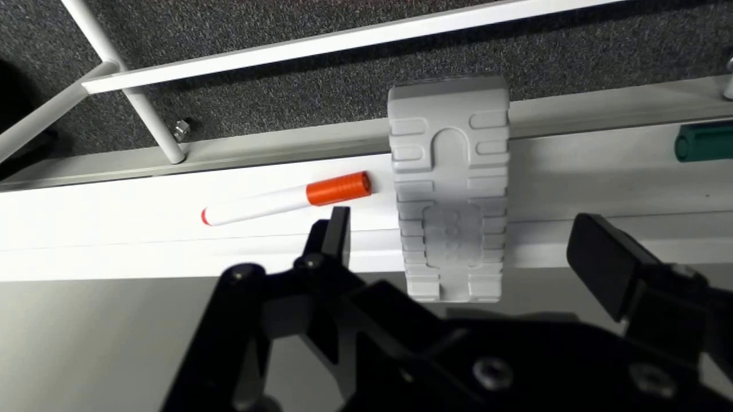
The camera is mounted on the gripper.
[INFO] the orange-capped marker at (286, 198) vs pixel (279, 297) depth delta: 175 mm
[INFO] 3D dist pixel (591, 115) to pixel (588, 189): 724 mm
